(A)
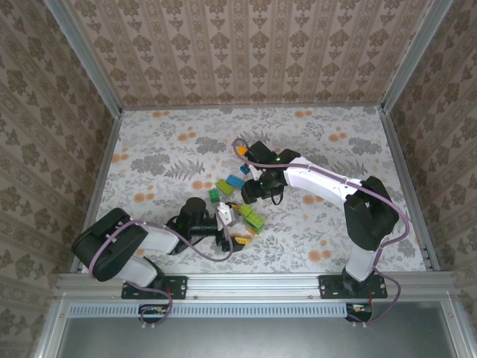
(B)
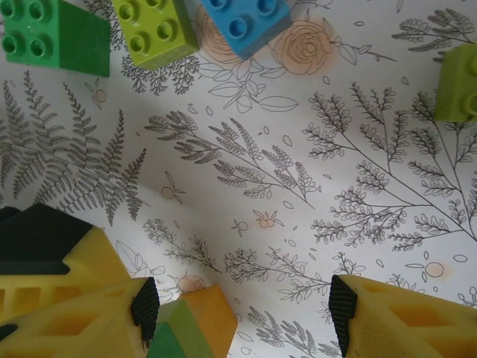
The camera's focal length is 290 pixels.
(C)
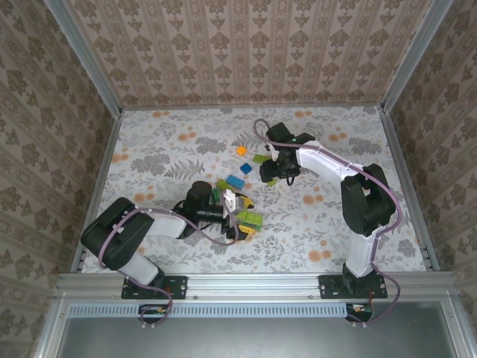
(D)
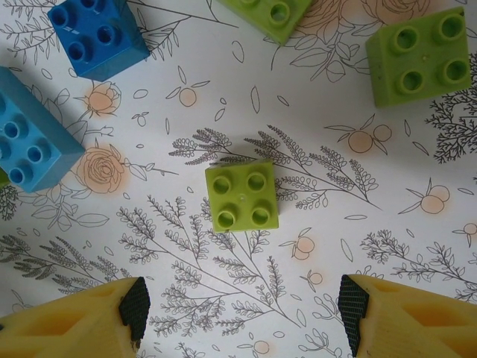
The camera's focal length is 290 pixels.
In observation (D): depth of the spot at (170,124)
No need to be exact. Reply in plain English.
It's about 15 centimeters away.
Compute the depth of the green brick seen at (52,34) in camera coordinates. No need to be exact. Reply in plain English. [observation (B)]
That's 14 centimeters.
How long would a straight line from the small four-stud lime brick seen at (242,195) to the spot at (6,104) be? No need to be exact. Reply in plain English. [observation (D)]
That's roughly 13 centimeters.
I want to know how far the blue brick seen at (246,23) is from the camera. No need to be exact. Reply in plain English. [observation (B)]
Approximately 13 centimeters.
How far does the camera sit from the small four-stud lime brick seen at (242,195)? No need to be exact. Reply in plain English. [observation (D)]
Estimated at 14 centimeters.
